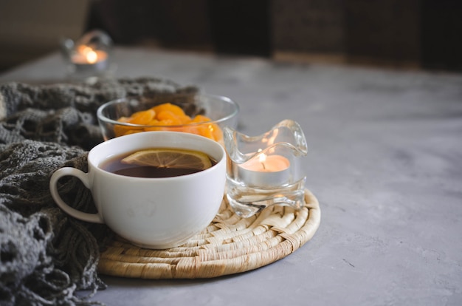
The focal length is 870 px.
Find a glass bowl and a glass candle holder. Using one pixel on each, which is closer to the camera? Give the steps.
Glass bowl: at (188, 105), depth ≈ 81.7 cm
Glass candle holder: at (265, 168), depth ≈ 68.3 cm
Compare the depths: 68.3 < 81.7
Closer to the camera: glass candle holder
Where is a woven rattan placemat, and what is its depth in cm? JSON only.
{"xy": [220, 245], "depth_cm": 62.9}
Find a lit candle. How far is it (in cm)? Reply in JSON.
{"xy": [265, 171], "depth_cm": 68.0}
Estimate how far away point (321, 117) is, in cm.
96.2
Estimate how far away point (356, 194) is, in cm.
73.5
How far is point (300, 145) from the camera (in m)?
0.689
